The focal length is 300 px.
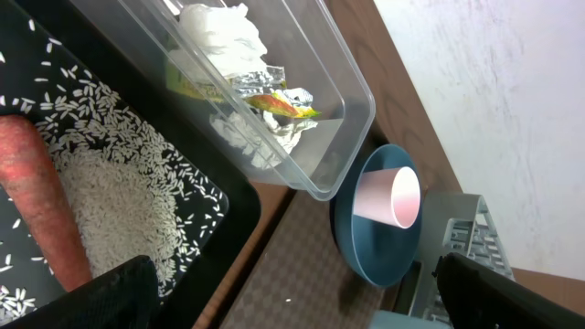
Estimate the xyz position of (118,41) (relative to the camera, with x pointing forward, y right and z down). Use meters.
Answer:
(0.221, -0.132, -0.093)

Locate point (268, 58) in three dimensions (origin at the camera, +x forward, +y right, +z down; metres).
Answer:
(0.317, -0.028, -0.115)

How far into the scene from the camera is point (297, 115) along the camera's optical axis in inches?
10.70

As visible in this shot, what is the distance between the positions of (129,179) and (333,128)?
198mm

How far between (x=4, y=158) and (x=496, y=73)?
0.631m

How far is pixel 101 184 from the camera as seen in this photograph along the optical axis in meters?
0.219

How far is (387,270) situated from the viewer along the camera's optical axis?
44.4cm

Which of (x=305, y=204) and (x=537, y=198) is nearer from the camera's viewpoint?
(x=305, y=204)

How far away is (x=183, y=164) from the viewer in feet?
0.868

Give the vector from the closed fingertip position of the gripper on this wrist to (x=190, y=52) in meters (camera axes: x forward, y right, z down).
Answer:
(0.079, -0.060, -0.100)

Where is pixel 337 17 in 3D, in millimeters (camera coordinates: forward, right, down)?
(428, 62, -214)

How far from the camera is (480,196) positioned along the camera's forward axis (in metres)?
0.573

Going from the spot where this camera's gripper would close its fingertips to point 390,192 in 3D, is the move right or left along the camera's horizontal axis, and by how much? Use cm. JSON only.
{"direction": "right", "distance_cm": 11.4}

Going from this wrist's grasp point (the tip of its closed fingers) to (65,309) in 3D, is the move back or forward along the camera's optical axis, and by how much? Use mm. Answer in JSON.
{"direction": "back", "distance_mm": 33}

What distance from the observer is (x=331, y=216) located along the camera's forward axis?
405 millimetres

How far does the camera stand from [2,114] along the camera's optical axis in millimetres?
185

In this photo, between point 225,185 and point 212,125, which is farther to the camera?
point 225,185

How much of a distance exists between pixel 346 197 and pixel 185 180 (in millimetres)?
203

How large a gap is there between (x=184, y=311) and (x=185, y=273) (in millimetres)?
32

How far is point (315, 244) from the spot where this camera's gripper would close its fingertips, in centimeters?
29.7

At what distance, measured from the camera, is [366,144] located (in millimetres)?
464

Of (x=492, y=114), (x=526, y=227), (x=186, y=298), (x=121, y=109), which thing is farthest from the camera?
(x=526, y=227)

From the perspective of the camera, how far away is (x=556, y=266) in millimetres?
885

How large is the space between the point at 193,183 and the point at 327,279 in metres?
0.232

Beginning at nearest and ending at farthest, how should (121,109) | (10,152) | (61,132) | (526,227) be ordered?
(10,152) → (61,132) → (121,109) → (526,227)

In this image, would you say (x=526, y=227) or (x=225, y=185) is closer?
(x=225, y=185)

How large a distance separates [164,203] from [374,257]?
32.9 cm
